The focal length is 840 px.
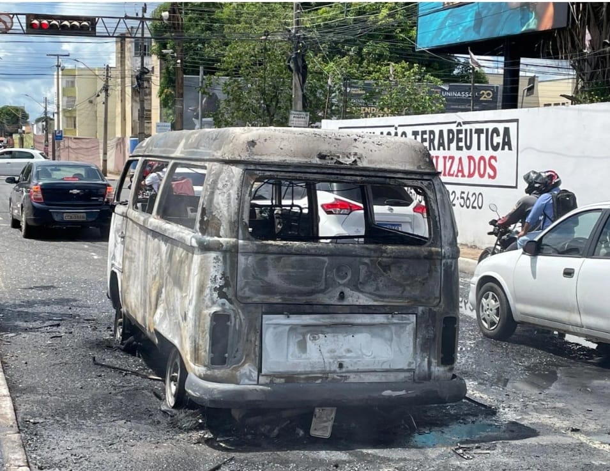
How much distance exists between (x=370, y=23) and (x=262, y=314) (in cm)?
3674

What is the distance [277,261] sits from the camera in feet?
16.6

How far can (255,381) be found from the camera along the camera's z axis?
199 inches

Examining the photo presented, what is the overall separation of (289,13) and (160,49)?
11432 mm

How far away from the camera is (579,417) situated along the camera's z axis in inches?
239

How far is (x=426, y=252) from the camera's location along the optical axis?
5367 mm

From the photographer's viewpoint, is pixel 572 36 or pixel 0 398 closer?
pixel 0 398

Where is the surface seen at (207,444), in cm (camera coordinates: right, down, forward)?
(-60, 128, 516)

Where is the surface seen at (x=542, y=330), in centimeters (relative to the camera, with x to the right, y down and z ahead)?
(261, 105, 925)

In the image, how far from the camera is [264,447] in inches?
203

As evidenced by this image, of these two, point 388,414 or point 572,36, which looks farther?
point 572,36

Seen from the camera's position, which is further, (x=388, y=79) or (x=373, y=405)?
(x=388, y=79)

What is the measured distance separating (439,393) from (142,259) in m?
2.50

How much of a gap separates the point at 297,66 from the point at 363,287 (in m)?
21.6

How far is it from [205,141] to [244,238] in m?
0.86

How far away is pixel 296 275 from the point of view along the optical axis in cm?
509

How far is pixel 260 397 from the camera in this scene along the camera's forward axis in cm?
499

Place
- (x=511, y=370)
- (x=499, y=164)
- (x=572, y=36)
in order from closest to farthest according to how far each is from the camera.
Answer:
(x=511, y=370), (x=499, y=164), (x=572, y=36)

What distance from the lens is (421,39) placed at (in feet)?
88.3

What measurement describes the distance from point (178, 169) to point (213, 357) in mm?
1632

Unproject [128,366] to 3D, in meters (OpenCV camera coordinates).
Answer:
(-1.49, 1.10, 7.08)

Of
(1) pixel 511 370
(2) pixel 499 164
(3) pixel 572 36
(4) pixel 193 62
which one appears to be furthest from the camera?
(4) pixel 193 62

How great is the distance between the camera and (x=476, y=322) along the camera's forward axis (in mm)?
9586
